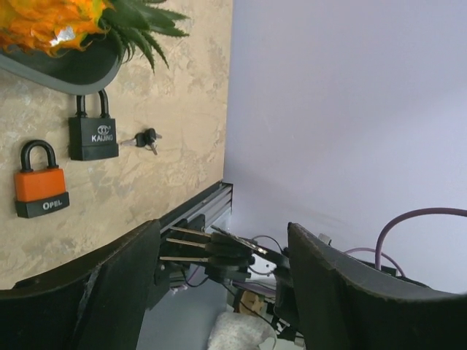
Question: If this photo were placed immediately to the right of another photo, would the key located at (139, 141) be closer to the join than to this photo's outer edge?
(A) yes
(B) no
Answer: A

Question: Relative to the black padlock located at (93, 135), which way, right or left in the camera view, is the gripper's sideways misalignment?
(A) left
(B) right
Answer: B

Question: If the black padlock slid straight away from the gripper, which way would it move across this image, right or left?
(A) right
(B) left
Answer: B

